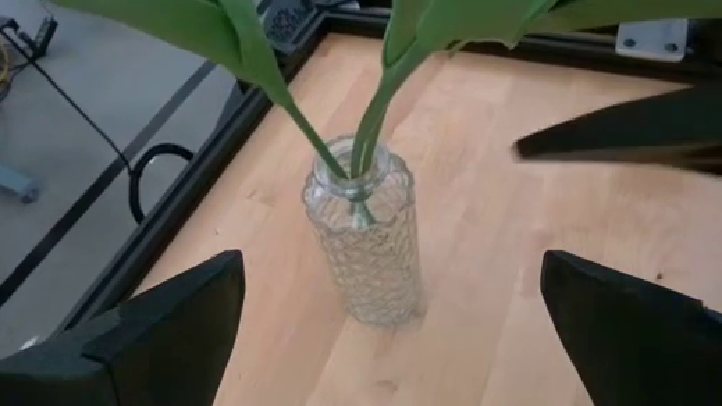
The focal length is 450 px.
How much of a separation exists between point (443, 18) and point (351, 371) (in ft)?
0.744

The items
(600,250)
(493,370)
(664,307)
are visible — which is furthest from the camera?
(600,250)

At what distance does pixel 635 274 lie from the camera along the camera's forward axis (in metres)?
0.285

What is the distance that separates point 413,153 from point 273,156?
0.399 feet

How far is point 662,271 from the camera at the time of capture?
11.15 inches

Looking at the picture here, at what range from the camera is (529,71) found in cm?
40.5

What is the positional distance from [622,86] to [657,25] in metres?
0.058

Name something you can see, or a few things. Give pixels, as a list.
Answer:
- clear vase (372,237)

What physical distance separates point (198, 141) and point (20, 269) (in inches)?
28.16

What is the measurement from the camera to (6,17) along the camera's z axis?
2.357 metres

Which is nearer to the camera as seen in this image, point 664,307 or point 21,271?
point 664,307

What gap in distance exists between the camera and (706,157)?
10.0 cm

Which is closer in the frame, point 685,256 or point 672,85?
point 685,256

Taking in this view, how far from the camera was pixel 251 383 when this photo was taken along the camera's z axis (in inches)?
10.99

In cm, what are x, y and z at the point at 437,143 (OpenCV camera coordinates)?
(6.3, -4.9, 37.1)

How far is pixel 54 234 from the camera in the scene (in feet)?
4.942

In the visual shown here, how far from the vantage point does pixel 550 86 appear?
0.391 metres

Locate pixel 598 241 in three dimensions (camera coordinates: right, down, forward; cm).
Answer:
(15.8, 2.5, 30.1)
